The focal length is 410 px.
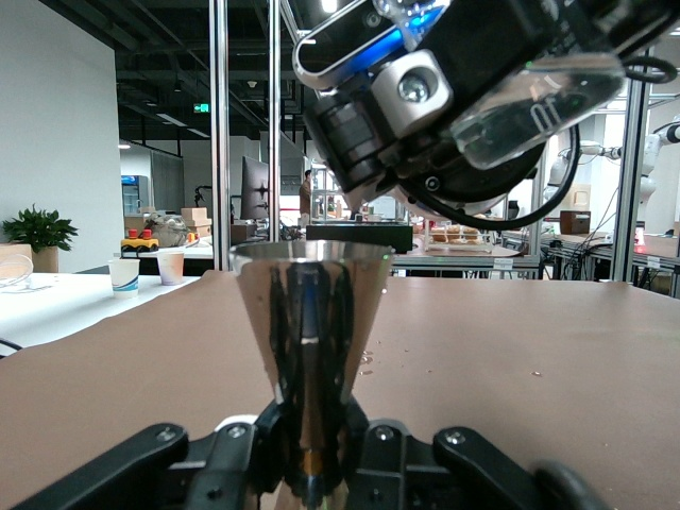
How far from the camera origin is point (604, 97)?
0.157 m

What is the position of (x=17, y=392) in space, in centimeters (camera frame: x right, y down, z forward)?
(-35.1, 14.4, 44.0)

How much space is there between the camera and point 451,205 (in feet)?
0.780

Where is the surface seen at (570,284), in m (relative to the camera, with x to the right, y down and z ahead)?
(0.616, 0.067, 1.113)

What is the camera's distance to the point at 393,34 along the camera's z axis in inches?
8.00

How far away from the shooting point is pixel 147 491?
93 mm

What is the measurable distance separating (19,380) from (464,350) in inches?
22.04

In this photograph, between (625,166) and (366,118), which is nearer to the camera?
(366,118)

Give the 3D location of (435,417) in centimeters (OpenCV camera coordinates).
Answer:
(8.9, 15.3, 39.8)

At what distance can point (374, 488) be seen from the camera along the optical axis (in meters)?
0.088

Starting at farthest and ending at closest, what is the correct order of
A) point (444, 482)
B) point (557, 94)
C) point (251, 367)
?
point (251, 367), point (557, 94), point (444, 482)

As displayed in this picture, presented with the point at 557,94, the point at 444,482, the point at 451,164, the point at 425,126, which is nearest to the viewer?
the point at 444,482

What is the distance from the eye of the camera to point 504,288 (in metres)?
1.053

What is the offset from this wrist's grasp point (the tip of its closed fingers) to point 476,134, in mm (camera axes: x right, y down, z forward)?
(68, -116, 13)

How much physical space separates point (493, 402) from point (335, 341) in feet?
1.231

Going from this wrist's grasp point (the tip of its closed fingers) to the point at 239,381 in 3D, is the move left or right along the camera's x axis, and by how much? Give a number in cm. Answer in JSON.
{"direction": "left", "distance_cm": 10.9}

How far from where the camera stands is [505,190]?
8.94 inches

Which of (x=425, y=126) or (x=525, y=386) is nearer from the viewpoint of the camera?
(x=425, y=126)

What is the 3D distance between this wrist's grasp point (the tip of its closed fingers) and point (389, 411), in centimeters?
26.7

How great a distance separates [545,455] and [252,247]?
0.335m

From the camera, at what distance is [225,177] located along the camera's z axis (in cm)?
119.4

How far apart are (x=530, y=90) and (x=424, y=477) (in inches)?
5.80

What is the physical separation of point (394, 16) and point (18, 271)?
1.361 meters

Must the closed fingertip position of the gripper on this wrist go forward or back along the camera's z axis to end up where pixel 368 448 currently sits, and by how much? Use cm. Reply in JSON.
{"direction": "back", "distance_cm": 5.8}

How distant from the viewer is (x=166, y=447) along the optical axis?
10.0 centimetres

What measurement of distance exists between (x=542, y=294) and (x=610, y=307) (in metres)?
0.153

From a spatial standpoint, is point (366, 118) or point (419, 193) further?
point (419, 193)
